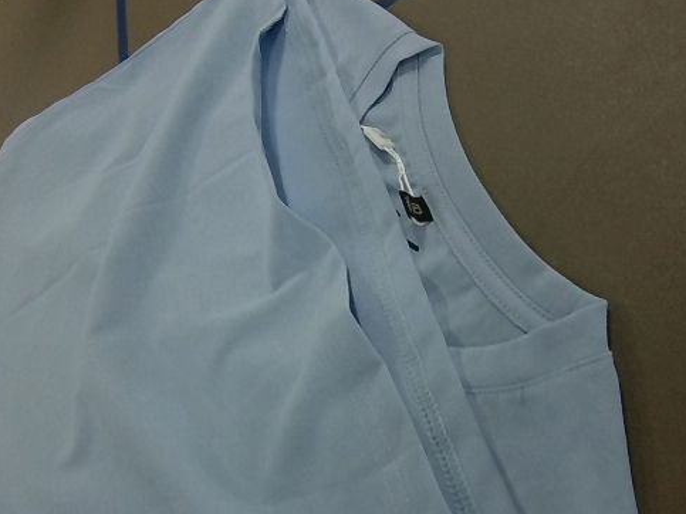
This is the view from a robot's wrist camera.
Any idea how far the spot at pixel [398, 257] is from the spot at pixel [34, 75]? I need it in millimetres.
The distance is about 447 millimetres.

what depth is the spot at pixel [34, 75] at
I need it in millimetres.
It's about 587 millimetres away.

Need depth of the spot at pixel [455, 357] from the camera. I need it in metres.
Looks like 0.253 metres.

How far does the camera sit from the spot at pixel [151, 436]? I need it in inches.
About 12.8 inches.

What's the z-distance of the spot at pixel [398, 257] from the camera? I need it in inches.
Looks like 11.3 inches.

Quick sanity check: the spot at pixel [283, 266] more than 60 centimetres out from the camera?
no

